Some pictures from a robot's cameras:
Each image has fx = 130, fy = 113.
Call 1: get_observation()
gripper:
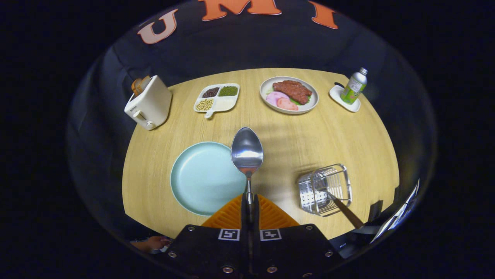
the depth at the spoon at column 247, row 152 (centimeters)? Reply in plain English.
In camera coordinates, the spoon at column 247, row 152 has a depth of 15.8 cm.
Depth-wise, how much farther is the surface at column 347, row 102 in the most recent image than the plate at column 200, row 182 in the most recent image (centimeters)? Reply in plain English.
With the plate at column 200, row 182 in the most recent image set to zero depth, the surface at column 347, row 102 in the most recent image sits at 5.6 cm.
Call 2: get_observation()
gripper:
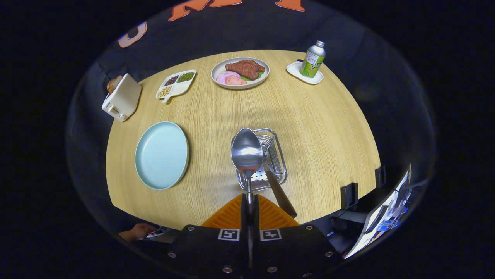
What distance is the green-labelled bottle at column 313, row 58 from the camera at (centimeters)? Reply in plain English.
The estimated depth of the green-labelled bottle at column 313, row 58 from the camera is 28.1 cm.
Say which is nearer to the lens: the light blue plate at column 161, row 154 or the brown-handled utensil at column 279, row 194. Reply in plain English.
Out of the light blue plate at column 161, row 154 and the brown-handled utensil at column 279, row 194, closest to the camera is the brown-handled utensil.
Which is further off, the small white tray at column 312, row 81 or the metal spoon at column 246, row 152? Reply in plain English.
Between the small white tray at column 312, row 81 and the metal spoon at column 246, row 152, the one lying at greater depth is the small white tray.
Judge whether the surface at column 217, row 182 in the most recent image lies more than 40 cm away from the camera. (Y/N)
N
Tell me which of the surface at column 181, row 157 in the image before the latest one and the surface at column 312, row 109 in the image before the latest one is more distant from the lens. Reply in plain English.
Out of the surface at column 181, row 157 in the image before the latest one and the surface at column 312, row 109 in the image before the latest one, the one further from the camera is the surface at column 312, row 109 in the image before the latest one.
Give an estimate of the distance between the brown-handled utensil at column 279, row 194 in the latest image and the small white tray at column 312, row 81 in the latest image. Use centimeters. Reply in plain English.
Measured point to point, the brown-handled utensil at column 279, row 194 in the latest image and the small white tray at column 312, row 81 in the latest image are 44.3 cm apart.
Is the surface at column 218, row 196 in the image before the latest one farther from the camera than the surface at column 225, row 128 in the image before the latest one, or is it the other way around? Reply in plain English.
Of the surface at column 218, row 196 in the image before the latest one and the surface at column 225, row 128 in the image before the latest one, the camera is farther from the surface at column 225, row 128 in the image before the latest one.
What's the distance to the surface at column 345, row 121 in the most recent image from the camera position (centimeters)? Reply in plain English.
The distance from the camera to the surface at column 345, row 121 in the most recent image is 31.6 cm.
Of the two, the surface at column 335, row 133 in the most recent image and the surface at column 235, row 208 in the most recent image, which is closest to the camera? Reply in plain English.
Looking at the surface at column 335, row 133 in the most recent image and the surface at column 235, row 208 in the most recent image, what sits nearer the lens is the surface at column 235, row 208 in the most recent image.
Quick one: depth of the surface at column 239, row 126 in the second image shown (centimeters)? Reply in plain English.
The surface at column 239, row 126 in the second image shown sits 32.2 cm from the camera.
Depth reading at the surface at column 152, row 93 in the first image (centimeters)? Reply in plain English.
The range from the camera to the surface at column 152, row 93 in the first image is 33.1 cm.
